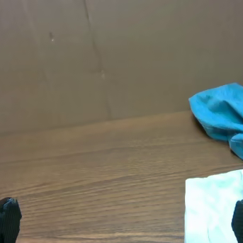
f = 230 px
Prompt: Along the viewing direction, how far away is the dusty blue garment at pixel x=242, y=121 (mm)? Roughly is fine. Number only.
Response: 431

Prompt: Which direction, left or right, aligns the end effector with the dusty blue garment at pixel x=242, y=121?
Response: right

